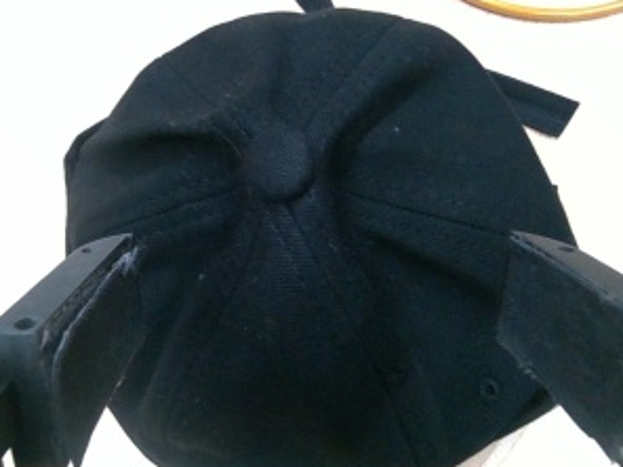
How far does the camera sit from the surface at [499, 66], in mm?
228 mm
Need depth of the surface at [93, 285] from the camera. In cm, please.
7.6 cm
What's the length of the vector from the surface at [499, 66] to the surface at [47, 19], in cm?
24.6 cm
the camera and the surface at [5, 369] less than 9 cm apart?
Yes
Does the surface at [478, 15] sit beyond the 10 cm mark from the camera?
Yes
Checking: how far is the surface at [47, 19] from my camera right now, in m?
0.248 m
